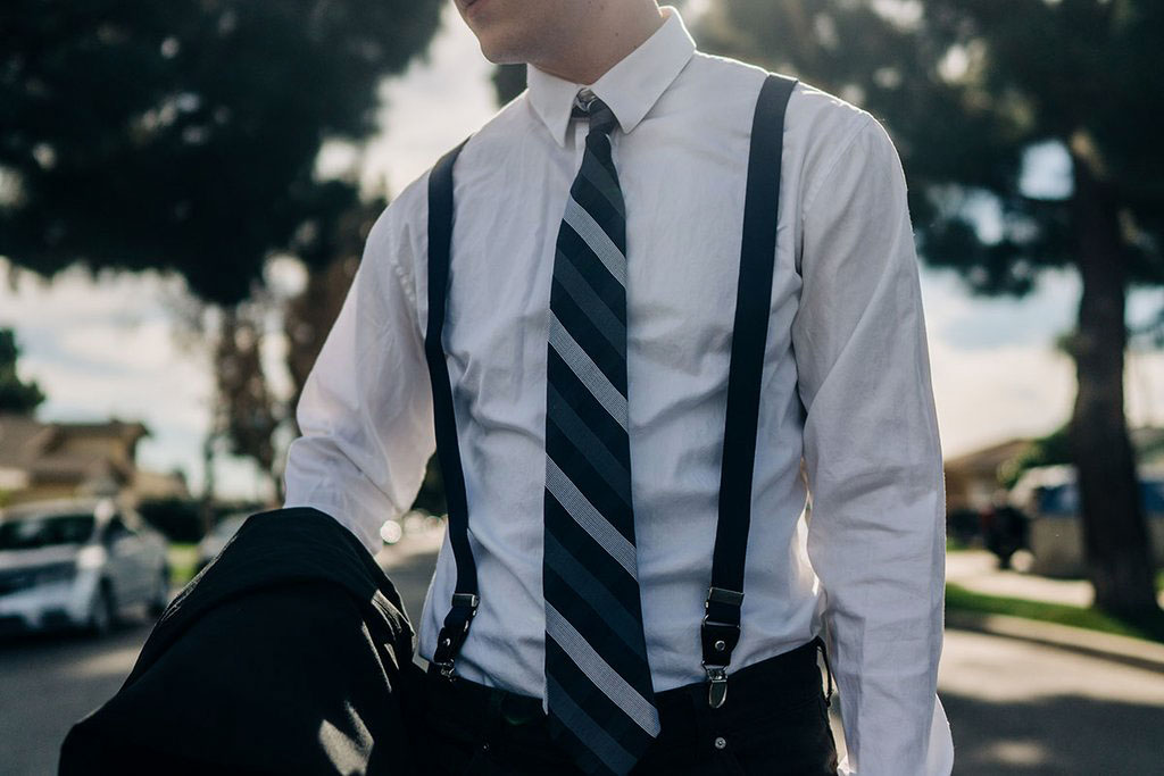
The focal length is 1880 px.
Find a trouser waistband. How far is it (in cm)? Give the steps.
Pixel: (682, 698)
Endpoints: (431, 691), (829, 677)
Apparent span = sqrt((829 - 431)^2 + (691 - 677)^2) = 398 px
True span ≈ 32.0 cm
Depth = focal length * true span / apparent span = 1880 * 32.0 / 398 = 151.2 cm
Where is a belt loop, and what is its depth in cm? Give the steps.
Pixel: (825, 668)
Endpoints: (819, 634), (831, 706)
Apparent span = sqrt((831 - 819)^2 + (706 - 634)^2) = 73 px
True span ≈ 6.0 cm
Depth = focal length * true span / apparent span = 1880 * 6.0 / 73 = 154.5 cm
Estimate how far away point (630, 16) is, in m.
1.706
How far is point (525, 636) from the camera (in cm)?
153.3
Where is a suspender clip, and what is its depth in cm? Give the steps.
Pixel: (720, 639)
Endpoints: (714, 708), (724, 587)
Apparent span = sqrt((724 - 714)^2 + (708 - 587)^2) = 121 px
True span ≈ 9.5 cm
Depth = focal length * true span / apparent span = 1880 * 9.5 / 121 = 147.6 cm
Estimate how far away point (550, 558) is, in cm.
150.8
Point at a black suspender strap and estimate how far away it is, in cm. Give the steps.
Pixel: (742, 385)
Endpoints: (715, 707), (775, 74)
Apparent span = sqrt((775 - 715)^2 + (707 - 74)^2) = 636 px
True span ≈ 51.1 cm
Depth = focal length * true span / apparent span = 1880 * 51.1 / 636 = 151.1 cm
